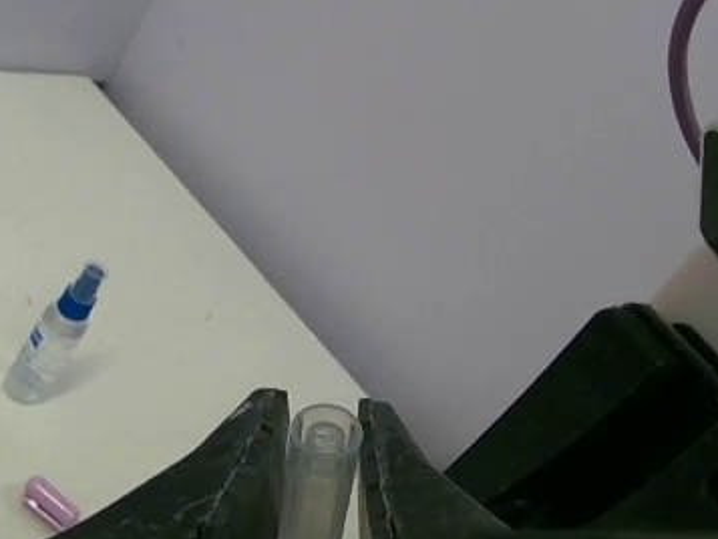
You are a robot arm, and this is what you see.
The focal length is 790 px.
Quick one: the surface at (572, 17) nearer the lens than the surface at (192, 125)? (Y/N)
Y.
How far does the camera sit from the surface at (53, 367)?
About 55.1 centimeters.
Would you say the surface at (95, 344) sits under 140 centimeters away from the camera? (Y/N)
Y.
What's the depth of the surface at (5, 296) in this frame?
About 62.9 centimeters.
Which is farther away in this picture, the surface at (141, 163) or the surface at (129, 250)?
The surface at (141, 163).
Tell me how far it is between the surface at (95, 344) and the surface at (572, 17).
About 50.9 centimeters.
